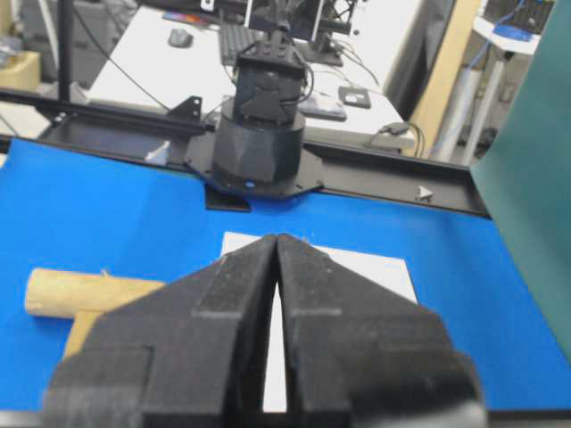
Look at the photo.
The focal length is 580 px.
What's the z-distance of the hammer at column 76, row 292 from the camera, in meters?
0.495 meters.
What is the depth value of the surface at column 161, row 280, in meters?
0.573 meters.
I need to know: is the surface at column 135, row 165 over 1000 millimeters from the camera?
no
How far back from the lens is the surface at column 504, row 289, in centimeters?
The surface at column 504, row 289 sits about 65.7 centimeters away.
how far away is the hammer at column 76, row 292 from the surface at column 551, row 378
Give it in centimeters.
It comes to 44.0 centimeters.
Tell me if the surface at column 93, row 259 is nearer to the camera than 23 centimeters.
no
